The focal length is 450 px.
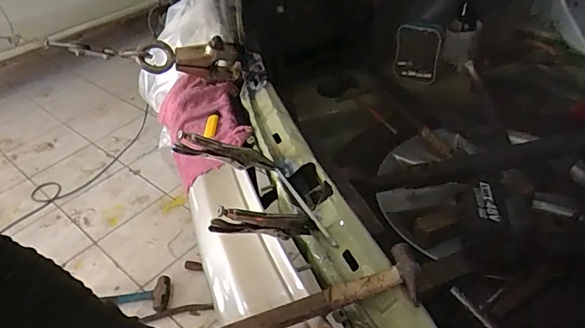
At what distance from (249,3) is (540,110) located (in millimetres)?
734

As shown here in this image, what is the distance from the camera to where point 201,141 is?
58.5cm

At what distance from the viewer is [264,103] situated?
806mm

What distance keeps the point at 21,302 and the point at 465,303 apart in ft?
1.84

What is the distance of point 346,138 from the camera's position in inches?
42.10

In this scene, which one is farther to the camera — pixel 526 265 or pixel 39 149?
pixel 39 149

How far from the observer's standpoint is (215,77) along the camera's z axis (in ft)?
3.05

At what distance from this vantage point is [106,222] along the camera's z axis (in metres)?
1.68

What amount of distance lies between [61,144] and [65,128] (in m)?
0.15

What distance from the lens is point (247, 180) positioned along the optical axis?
703mm

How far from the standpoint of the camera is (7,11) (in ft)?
7.73

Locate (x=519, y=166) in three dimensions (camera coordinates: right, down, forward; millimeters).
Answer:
(429, 4, 848)

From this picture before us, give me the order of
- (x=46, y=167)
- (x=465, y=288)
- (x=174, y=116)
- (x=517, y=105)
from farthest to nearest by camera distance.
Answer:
(x=46, y=167) → (x=517, y=105) → (x=174, y=116) → (x=465, y=288)

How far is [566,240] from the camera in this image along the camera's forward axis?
0.69 meters

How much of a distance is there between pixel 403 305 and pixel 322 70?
87.0cm

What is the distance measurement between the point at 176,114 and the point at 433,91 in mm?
644

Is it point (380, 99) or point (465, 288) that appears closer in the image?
point (465, 288)

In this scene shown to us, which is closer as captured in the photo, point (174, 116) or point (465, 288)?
point (465, 288)

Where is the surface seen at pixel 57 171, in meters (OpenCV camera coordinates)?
(-1.059, 0.034, 2.016)

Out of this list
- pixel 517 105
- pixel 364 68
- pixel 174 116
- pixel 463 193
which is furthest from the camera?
pixel 364 68

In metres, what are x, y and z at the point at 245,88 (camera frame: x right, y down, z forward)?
(-0.094, -0.150, 0.889)

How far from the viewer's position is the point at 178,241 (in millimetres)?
1532

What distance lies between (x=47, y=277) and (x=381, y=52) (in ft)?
3.37
